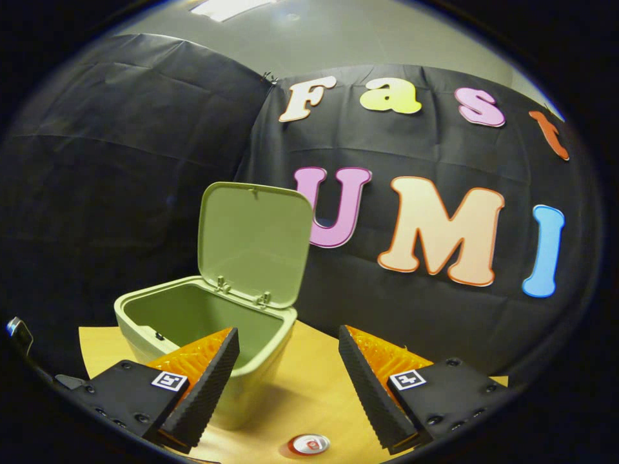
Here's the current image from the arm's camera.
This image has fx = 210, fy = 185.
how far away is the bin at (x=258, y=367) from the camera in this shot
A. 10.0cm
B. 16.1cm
B.
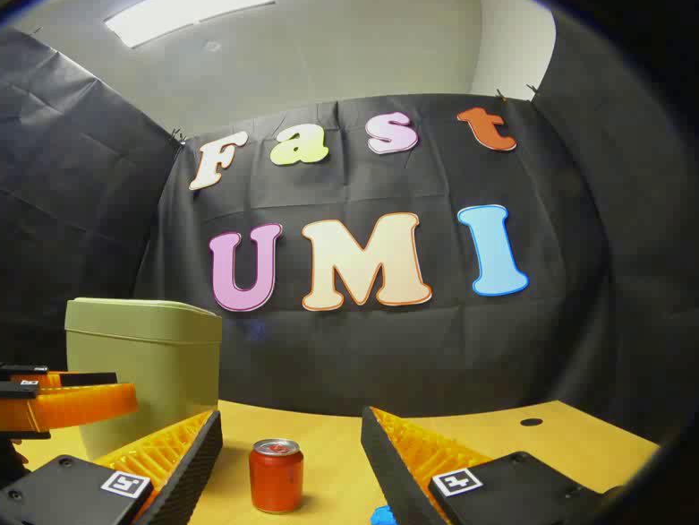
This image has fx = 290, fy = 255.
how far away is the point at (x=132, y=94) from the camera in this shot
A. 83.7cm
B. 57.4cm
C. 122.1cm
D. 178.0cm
C.
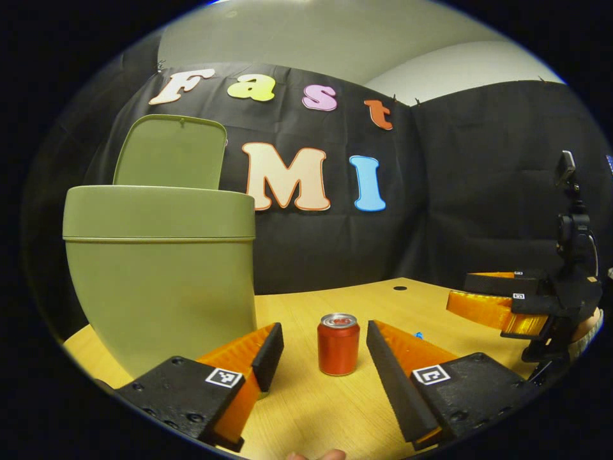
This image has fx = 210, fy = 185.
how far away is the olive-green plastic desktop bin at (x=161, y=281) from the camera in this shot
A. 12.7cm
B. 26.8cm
A.
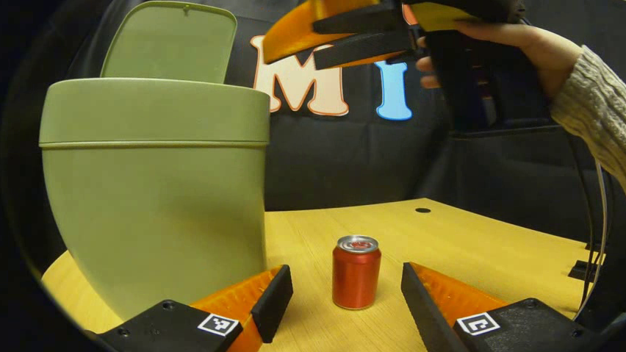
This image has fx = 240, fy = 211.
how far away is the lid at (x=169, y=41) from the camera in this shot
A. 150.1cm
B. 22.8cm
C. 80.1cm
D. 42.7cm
B.
